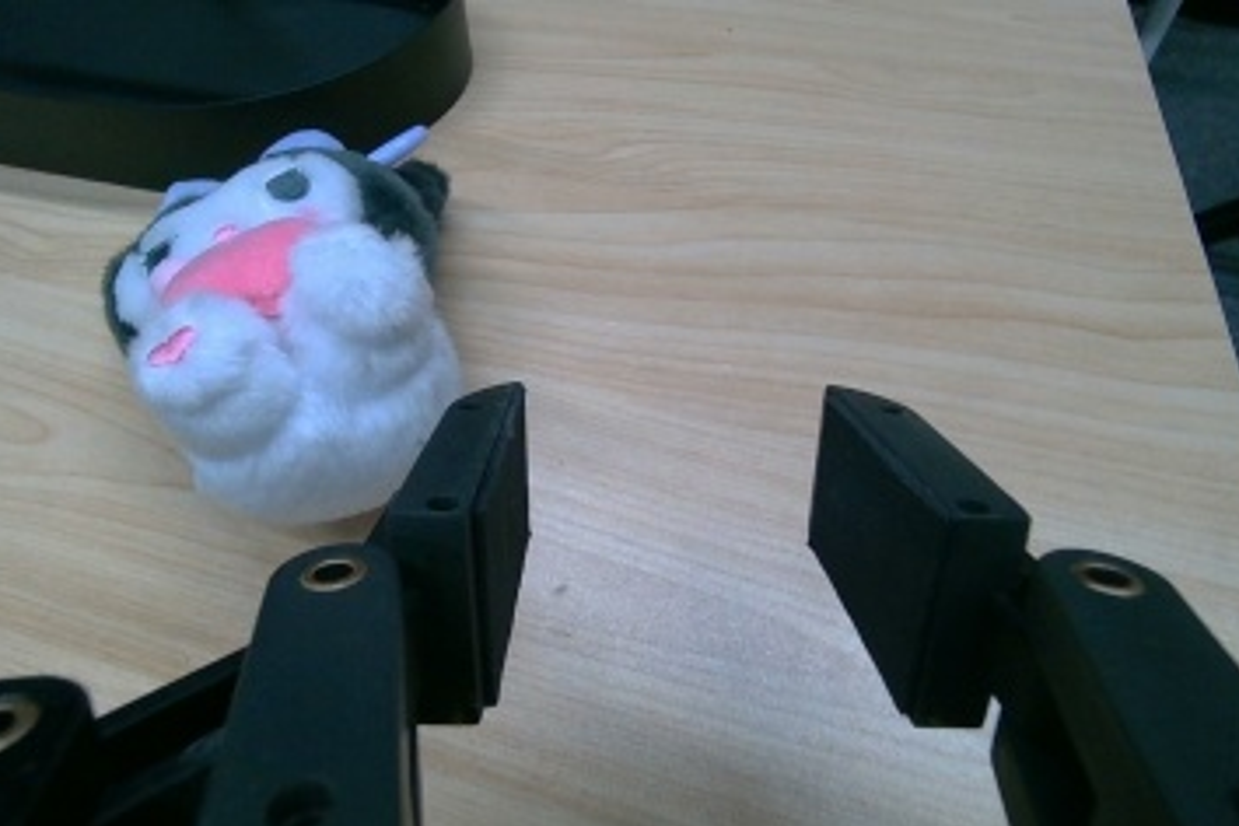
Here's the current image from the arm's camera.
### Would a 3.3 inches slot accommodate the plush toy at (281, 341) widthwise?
Yes

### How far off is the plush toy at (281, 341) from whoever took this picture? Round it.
5 inches.

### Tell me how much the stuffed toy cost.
Can't tell from the photo.

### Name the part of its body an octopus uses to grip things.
An octopus grips things with the suckers on its arms.

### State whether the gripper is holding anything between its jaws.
No, nothing.

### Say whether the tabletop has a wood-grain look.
Yes, it does.

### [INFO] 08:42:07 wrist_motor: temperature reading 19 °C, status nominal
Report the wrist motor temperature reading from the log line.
19 °C

